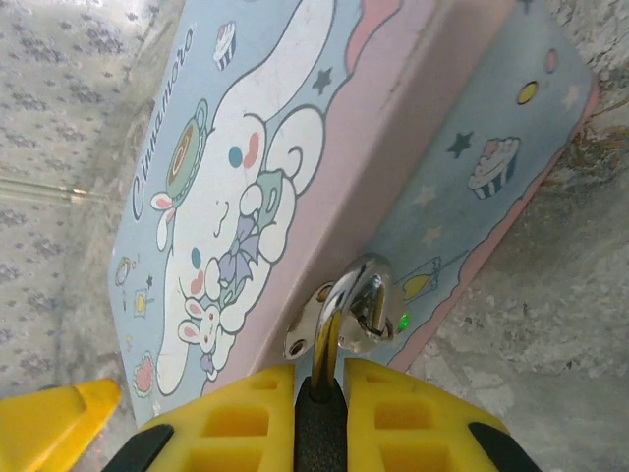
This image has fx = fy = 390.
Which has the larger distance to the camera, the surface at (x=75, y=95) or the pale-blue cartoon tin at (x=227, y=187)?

The surface at (x=75, y=95).

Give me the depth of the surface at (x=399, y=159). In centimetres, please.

7.7 centimetres.

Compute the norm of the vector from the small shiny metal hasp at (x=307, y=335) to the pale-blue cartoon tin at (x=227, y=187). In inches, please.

1.9 inches.

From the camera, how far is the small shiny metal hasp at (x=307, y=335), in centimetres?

9.4 centimetres.

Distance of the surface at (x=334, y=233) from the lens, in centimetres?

8.1 centimetres.

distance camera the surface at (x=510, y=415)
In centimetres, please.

11.4 centimetres.

